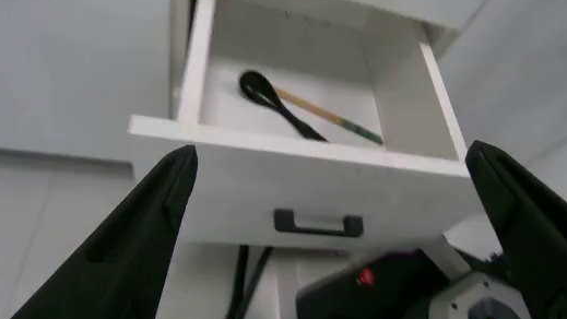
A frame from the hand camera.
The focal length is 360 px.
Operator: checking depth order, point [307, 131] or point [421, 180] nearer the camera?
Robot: point [421, 180]
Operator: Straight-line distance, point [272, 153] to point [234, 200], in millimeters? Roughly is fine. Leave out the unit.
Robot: 89
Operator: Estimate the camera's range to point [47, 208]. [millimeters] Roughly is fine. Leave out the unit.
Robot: 700
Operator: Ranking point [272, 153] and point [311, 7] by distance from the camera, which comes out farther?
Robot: point [311, 7]
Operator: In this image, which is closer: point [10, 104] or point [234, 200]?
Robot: point [234, 200]
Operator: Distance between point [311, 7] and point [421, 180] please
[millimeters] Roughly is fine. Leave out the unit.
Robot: 429
